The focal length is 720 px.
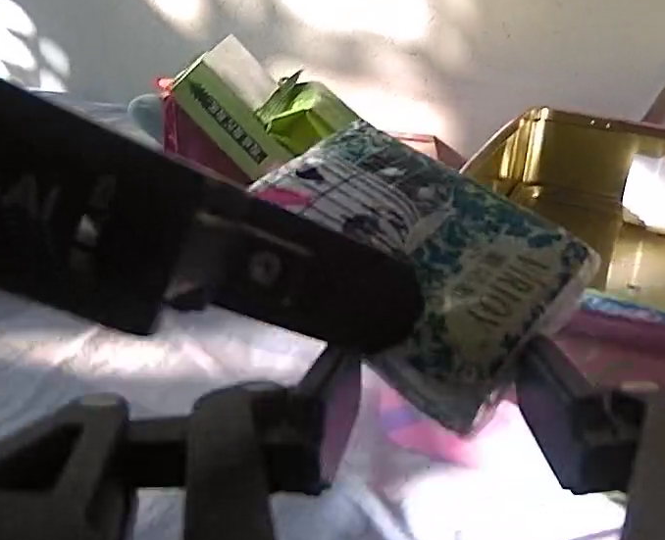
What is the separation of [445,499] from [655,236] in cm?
29.8

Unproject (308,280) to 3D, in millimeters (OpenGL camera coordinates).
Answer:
(-4, -2, -107)

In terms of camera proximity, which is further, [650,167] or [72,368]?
[650,167]

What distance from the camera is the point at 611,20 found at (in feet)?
1.590

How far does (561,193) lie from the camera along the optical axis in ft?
1.636

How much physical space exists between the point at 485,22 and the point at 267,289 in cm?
47.7

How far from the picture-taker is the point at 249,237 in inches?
3.85

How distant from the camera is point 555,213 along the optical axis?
0.479 meters

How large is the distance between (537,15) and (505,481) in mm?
385

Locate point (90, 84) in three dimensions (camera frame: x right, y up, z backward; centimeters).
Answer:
(-25.1, 18.1, -70.3)

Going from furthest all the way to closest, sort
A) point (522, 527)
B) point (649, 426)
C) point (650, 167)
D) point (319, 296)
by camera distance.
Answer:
1. point (650, 167)
2. point (522, 527)
3. point (319, 296)
4. point (649, 426)

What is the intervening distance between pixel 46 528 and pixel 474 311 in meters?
0.091

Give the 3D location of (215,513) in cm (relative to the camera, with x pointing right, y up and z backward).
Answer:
(-1.3, -2.5, -7.2)

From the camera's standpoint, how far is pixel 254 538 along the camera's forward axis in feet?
0.223

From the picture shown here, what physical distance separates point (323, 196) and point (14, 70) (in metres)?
0.720

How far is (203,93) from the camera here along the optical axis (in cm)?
37.7

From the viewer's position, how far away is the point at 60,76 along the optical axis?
2.348ft

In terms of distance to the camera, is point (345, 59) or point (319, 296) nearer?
point (319, 296)

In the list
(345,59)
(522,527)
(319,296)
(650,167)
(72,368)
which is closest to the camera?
(319,296)

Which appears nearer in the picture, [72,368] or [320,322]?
[320,322]

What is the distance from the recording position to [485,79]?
0.543 metres

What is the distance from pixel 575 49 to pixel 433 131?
0.438 ft

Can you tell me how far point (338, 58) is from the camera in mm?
584
